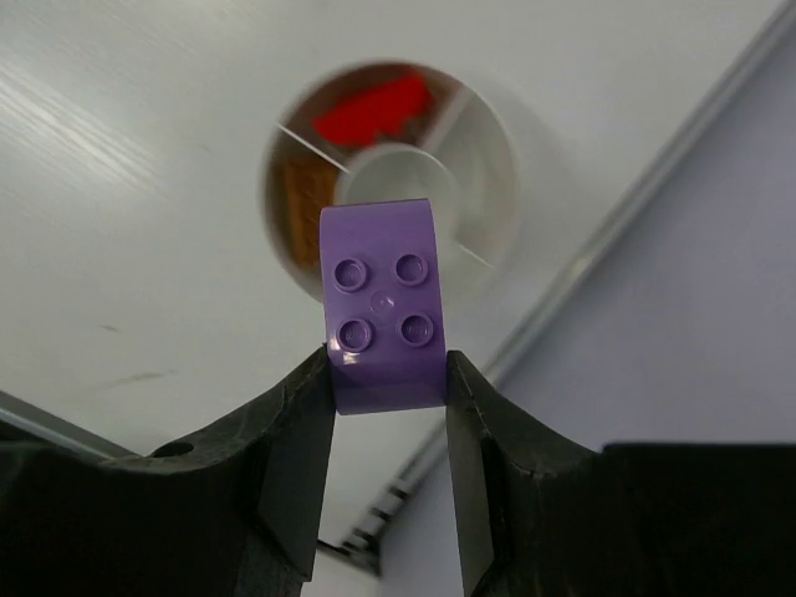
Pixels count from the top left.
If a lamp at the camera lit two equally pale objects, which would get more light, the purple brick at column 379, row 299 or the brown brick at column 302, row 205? The purple brick
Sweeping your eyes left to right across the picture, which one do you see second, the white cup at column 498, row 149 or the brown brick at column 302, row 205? The white cup
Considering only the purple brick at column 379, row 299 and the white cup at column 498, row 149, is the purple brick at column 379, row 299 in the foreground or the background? The foreground
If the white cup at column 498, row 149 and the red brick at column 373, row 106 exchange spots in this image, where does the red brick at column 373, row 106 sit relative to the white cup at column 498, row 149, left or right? Right
